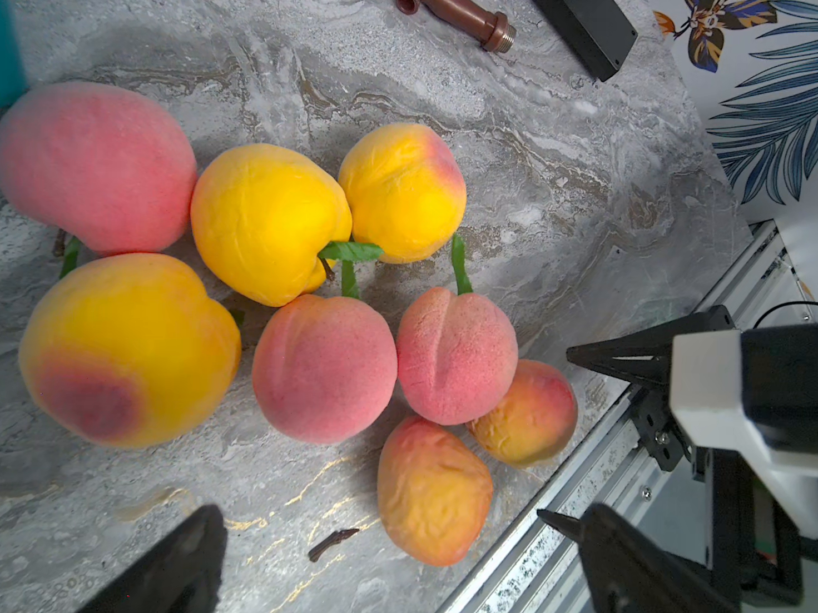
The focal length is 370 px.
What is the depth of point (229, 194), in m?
0.170
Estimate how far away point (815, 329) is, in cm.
11.9
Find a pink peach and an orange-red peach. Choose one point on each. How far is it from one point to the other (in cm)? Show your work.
Pink peach: pixel (456, 343), depth ≈ 20.1 cm
Orange-red peach: pixel (434, 482), depth ≈ 20.3 cm
Difference in the image plane ≈ 7.2 cm
Depth difference = 20.3 - 20.1 = 0.2 cm
Total distance = sqrt(difference in the image plane^2 + depth difference^2) = sqrt(7.2^2 + 0.2^2) = 7.2 cm
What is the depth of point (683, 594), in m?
0.064
